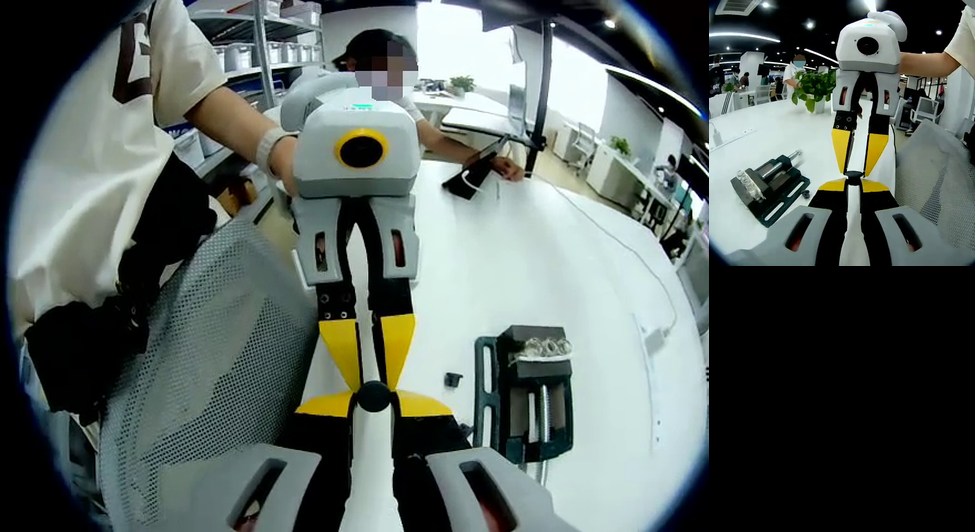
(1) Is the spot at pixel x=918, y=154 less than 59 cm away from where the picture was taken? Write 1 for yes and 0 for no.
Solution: 1
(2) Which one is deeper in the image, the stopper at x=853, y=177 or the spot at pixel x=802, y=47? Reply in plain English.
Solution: Farther: the spot at pixel x=802, y=47
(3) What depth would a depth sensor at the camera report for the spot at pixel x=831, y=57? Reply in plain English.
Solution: Depth: 483.5 cm.
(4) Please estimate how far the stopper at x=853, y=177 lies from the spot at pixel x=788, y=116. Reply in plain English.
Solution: Approximately 69.3 cm.
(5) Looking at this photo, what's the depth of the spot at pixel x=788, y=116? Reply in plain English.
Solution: About 69.0 cm.
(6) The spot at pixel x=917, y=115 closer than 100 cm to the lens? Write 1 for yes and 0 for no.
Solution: 0
